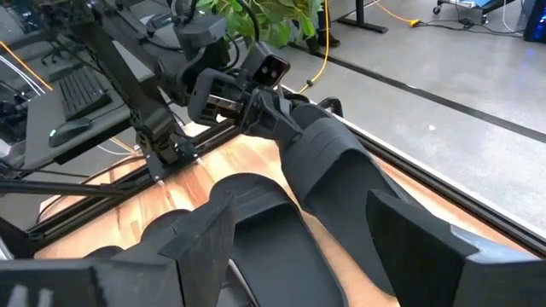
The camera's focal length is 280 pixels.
Find the distance between point (529, 50) and point (341, 47). [m] Leave out the unit.
Answer:
1.60
6 m: is point (341, 47) farther than that from the camera? (Y/N)
Answer:
N
Point (406, 52) — depth? [m] Leave out the unit.
Answer:
2.64
Give an estimate of the distance between point (471, 53) and point (406, 52). [m] Leave out the unit.
Answer:
0.53
Point (471, 53) — depth? [m] Leave out the unit.
Answer:
2.38
What distance separates point (488, 42) from the camera? [m] Leave out the unit.
Answer:
2.44
Tell me the distance from the viewpoint to point (529, 50). [m] Leave out the unit.
Answer:
2.20
